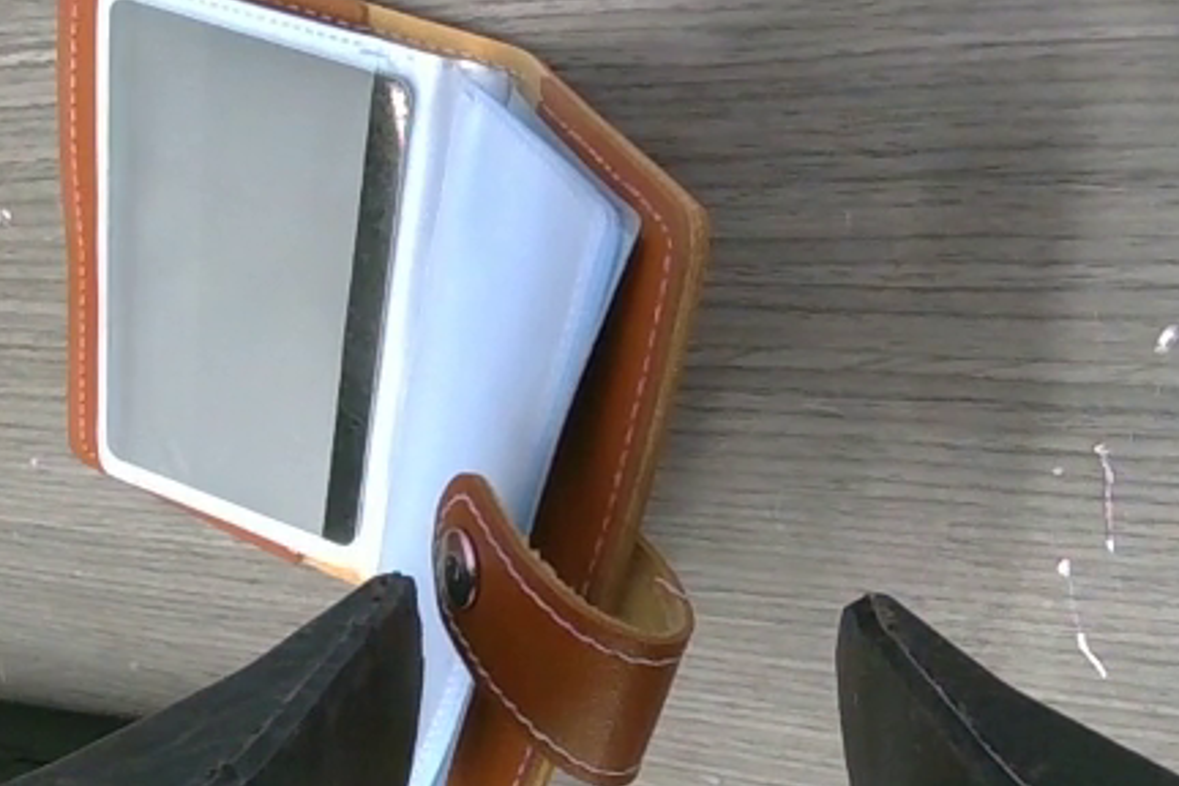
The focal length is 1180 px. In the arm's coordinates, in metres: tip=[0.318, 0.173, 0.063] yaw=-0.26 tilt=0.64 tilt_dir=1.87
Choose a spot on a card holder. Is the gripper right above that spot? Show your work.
Card holder: pixel (569, 609)
Going straight down, the gripper lands at: (626, 612)
Gap right in the picture ≈ 0.000 m
Gap up in the picture ≈ 0.007 m
Picture right, in the arm's axes = (cos(yaw), sin(yaw)) = (cos(-0.26), sin(-0.26)) = (0.966, -0.257)
Picture up, in the arm's axes = (-sin(yaw), cos(yaw)) = (0.257, 0.966)
Move = gap right × picture right + gap up × picture up = 0.000 × (0.966, -0.257) + 0.007 × (0.257, 0.966) = (0.002, 0.007) m
New position = tip + move = (0.318, 0.173) + (0.002, 0.007) = (0.320, 0.180) m
Distance to move = √(0.002² + 0.007²) = 0.007 m
Lined up (within 0.02 m)? 0.007 < 0.02, so yes
